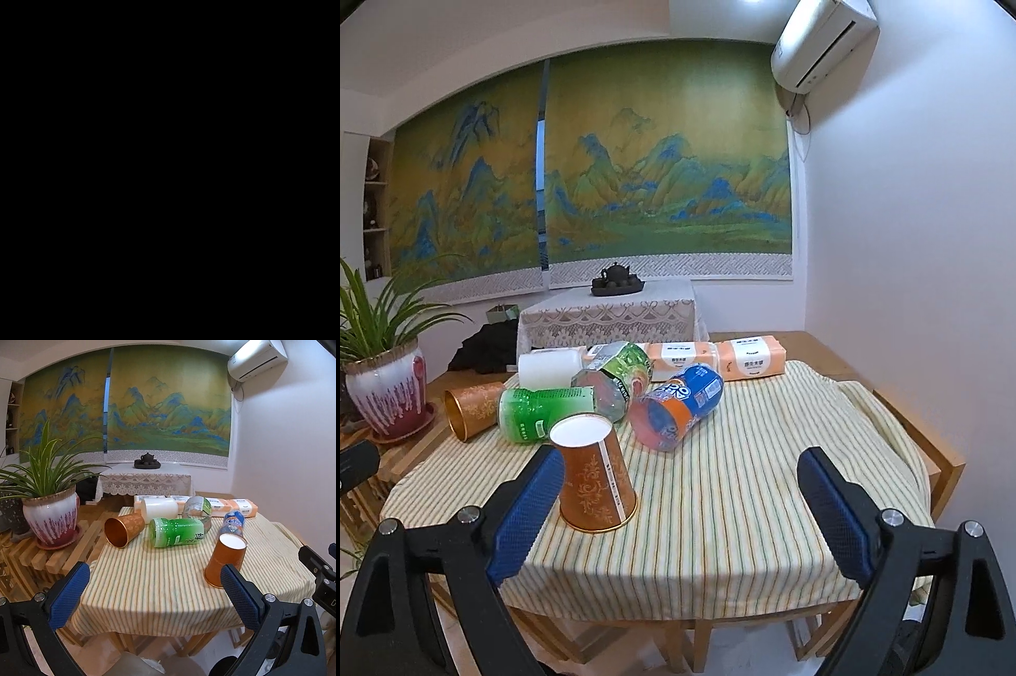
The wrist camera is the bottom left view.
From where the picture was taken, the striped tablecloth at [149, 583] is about twenty-six centimetres away.
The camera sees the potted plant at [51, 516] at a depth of twenty-nine centimetres.
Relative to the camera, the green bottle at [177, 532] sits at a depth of thirty-five centimetres.
